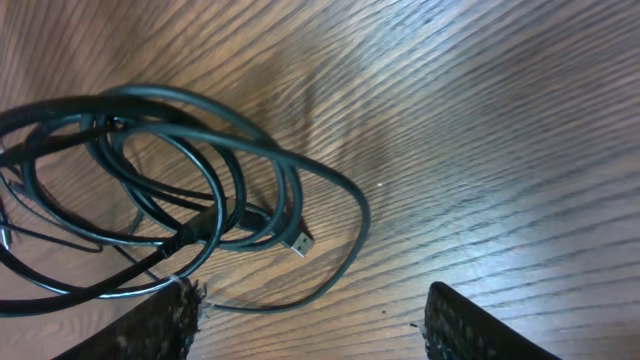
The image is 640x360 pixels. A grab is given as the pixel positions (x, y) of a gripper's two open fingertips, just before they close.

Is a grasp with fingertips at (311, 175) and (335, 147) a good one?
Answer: Yes

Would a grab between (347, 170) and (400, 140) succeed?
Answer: No

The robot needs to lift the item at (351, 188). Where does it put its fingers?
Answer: [[309, 178], [344, 149]]

